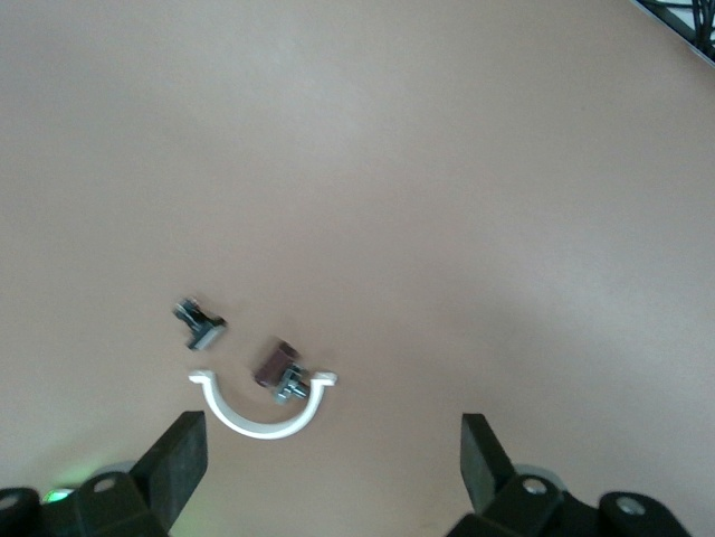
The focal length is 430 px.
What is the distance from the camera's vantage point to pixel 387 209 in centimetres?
55.2

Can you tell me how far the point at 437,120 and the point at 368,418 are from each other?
40.8cm

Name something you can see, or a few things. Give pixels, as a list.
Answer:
- white half ring (261,430)

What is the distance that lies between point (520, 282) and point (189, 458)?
495mm

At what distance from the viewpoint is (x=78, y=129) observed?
0.56 metres

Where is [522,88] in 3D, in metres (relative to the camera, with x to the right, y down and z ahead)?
(0.192, -0.219, 0.512)

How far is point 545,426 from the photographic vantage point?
0.59 meters

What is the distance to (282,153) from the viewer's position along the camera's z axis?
0.55m

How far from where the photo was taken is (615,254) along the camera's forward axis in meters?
0.54

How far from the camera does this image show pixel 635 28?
1.610ft

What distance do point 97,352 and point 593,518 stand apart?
68.2 cm

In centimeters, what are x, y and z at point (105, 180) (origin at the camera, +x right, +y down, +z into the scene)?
(-34.1, -12.3, 57.3)

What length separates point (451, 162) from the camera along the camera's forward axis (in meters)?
0.53

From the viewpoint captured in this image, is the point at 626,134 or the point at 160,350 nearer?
the point at 626,134

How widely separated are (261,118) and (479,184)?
28.5 centimetres

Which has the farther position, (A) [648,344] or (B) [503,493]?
(A) [648,344]

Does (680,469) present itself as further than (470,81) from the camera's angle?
Yes

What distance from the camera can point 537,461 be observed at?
0.60 meters
